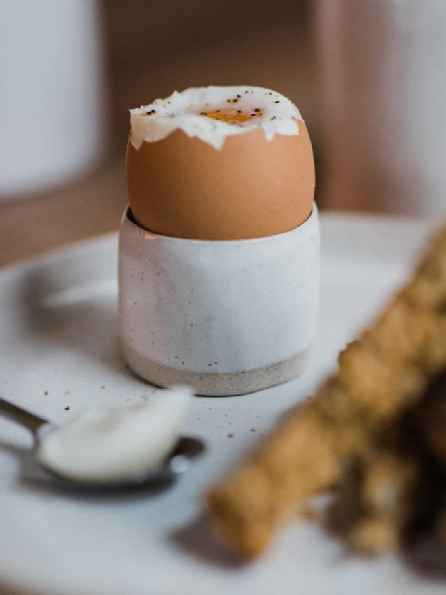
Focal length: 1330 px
1. The piece of egg white on spoon seen at [117, 439] or the white glazed egg cup seen at [217, 307]: which one is nearer the camera?
the piece of egg white on spoon
2. Pixel [408, 234] or the brown eggshell seen at [221, 184]: which one is nearer the camera?
the brown eggshell seen at [221, 184]
3. Pixel [386, 398] or the egg yolk seen at [232, 115]: which one is nearer the camera?
pixel [386, 398]
